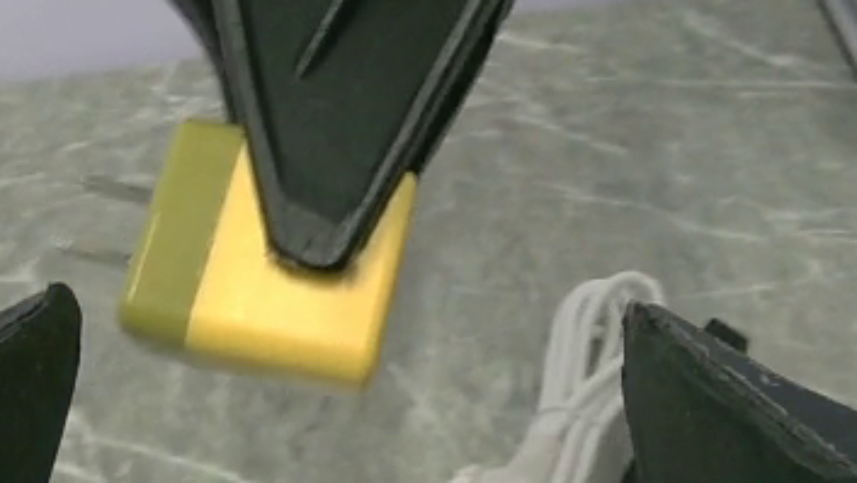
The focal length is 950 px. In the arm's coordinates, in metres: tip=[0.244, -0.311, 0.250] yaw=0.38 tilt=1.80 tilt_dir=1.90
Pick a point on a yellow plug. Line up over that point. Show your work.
Yellow plug: pixel (205, 292)
Spot straight below the gripper: (365, 374)
Error right in the picture: about -0.024 m
Error up in the picture: about 0.010 m
Picture right, in the arm's axes = (cos(yaw), sin(yaw)) = (cos(0.38), sin(0.38)) = (0.929, 0.371)
Picture up, in the arm's axes = (-sin(yaw), cos(yaw)) = (-0.371, 0.929)
Move = error right * picture right + error up * picture up = -0.024 * (0.929, 0.371) + 0.010 * (-0.371, 0.929) = (-0.026, 0.000) m
New position = tip + move = (0.244, -0.311) + (-0.026, 0.000) = (0.218, -0.311) m
Length of the move = sqrt((-0.026)^2 + 0.000^2) = 0.026 m
Lined up already (within 0.02 m)? 0.026 >= 0.02, so no
